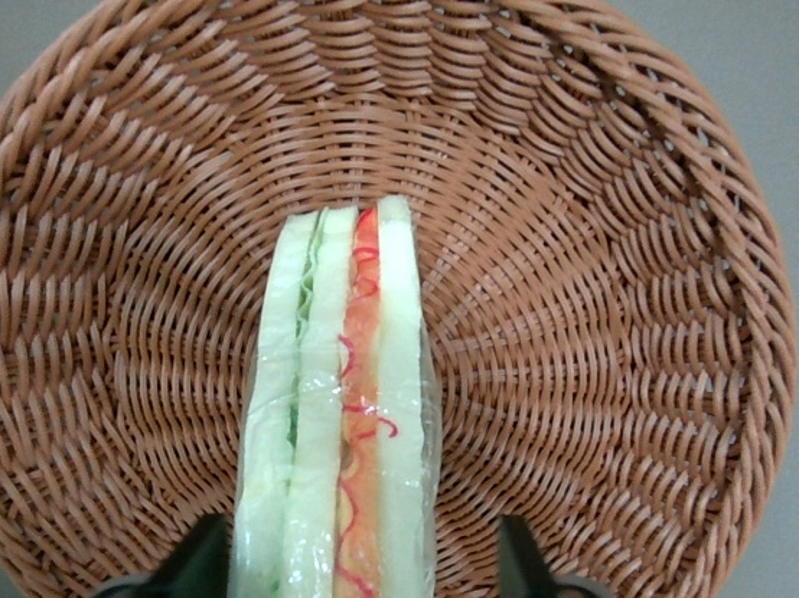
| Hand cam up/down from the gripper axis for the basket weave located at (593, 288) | up |
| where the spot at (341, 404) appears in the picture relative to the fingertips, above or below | above |
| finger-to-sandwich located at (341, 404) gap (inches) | 1.6 |
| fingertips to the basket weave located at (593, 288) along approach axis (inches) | 2.7 |
